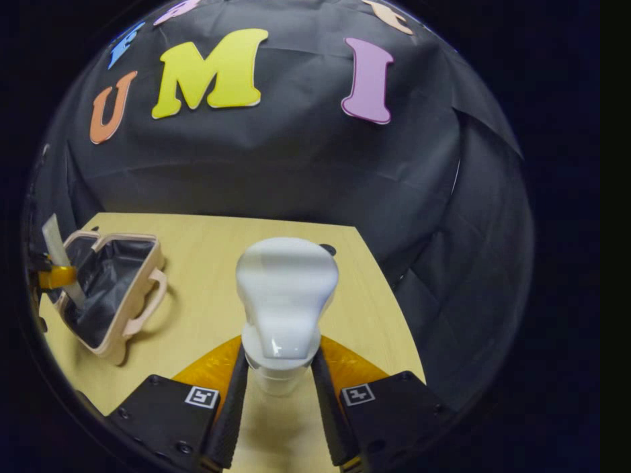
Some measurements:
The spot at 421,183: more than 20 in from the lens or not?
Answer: Yes.
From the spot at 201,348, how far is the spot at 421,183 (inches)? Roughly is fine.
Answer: Roughly 33 in.
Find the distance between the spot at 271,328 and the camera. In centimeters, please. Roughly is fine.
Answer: I'd estimate 8 cm.
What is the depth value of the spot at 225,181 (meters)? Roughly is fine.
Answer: Around 0.62 m.
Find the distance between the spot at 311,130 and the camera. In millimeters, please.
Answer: I'd say 567 mm.
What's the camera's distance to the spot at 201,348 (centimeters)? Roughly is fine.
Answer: Estimated at 28 cm.
